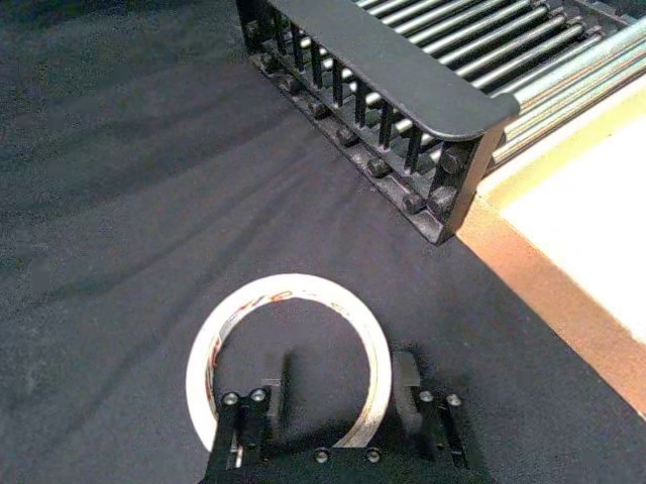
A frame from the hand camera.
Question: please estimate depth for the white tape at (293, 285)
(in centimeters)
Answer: Its depth is about 20.1 cm.

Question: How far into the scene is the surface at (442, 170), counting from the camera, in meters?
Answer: Around 0.185 m.

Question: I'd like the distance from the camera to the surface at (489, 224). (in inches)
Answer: I'd say 7.5 in.

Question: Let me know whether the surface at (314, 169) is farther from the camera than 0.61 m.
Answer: no

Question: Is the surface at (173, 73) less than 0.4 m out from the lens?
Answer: yes

